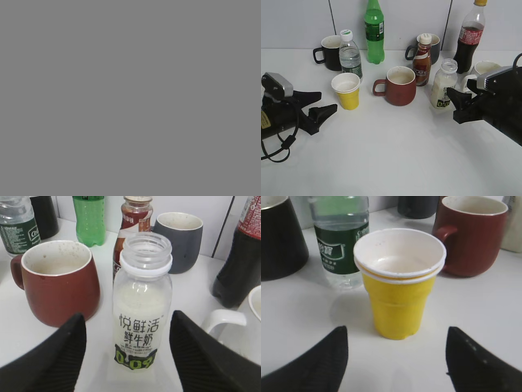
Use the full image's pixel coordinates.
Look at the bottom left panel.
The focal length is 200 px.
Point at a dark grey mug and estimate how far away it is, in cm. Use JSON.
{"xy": [179, 241], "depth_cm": 31.1}
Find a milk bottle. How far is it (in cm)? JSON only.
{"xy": [142, 306], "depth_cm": 15.4}
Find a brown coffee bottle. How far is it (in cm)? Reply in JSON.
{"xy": [134, 224], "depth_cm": 22.8}
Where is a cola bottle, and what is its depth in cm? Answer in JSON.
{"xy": [240, 257], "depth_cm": 25.3}
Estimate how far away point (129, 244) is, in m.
0.148
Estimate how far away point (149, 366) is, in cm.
20.9
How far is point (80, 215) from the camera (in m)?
0.378
